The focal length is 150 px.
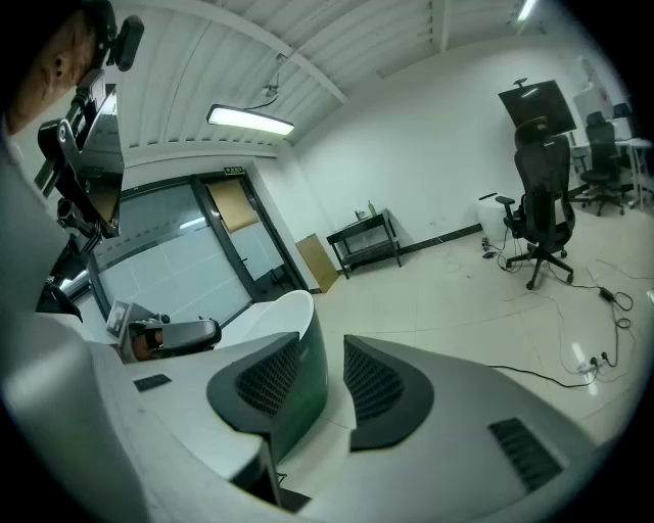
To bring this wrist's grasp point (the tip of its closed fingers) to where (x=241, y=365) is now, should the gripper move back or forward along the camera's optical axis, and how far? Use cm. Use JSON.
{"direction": "back", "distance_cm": 4.4}

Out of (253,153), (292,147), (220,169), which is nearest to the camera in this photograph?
(220,169)

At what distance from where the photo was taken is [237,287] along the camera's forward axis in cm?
190.1

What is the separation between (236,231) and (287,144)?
6.193ft

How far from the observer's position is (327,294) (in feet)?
8.293

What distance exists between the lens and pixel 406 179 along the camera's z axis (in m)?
1.978

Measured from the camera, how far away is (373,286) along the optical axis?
2064 millimetres

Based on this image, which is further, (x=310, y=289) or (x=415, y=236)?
(x=310, y=289)

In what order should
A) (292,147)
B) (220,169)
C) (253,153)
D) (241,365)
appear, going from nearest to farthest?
(241,365) < (220,169) < (253,153) < (292,147)

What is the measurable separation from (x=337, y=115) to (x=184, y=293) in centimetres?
329.2

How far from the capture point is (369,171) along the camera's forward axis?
2.174m

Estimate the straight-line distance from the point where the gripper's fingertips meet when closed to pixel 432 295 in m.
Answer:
1.639

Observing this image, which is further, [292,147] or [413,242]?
[292,147]

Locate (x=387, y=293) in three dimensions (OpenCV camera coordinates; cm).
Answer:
(74.1, 40.7, 175.3)

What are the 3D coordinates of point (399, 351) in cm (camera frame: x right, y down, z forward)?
(4.2, 5.3, 7.6)

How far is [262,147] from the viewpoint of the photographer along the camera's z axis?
7.368 ft

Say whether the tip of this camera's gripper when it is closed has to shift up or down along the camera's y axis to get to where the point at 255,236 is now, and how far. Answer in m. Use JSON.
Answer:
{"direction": "up", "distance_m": 0.419}

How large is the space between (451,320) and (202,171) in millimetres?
3369

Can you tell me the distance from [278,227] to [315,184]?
1.060m

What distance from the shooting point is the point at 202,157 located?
5.102ft

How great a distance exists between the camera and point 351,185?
241.6 cm

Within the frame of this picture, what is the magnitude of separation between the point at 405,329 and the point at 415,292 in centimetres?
50.4

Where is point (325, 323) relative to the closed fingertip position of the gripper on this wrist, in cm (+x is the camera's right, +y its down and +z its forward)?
(0.3, 72.9, 171.1)

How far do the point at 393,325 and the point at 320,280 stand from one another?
5.039 ft

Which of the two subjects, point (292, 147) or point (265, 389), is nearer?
point (265, 389)

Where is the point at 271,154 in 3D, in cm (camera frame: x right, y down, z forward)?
(-99.8, -192.7, 242.9)

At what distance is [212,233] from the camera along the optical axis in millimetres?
1781
